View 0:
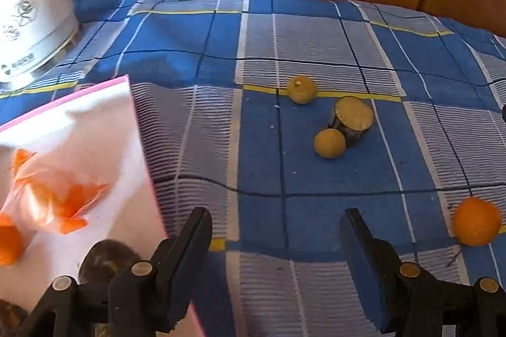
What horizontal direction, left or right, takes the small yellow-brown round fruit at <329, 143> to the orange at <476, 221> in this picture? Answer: right
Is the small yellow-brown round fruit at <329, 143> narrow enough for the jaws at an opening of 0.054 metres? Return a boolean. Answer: True
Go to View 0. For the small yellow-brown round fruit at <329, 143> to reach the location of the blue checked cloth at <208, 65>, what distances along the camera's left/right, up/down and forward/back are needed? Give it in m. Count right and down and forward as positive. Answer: [-0.108, -0.077, +0.060]
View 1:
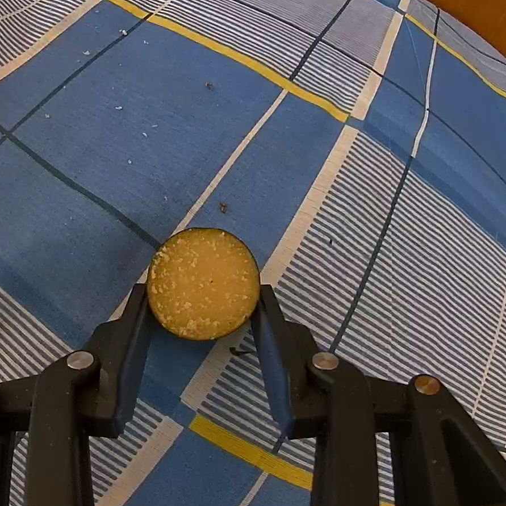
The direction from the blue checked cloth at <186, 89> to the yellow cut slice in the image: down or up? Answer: down
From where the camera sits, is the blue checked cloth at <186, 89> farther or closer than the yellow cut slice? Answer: farther
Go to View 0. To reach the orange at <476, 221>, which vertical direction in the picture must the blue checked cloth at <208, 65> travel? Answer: down
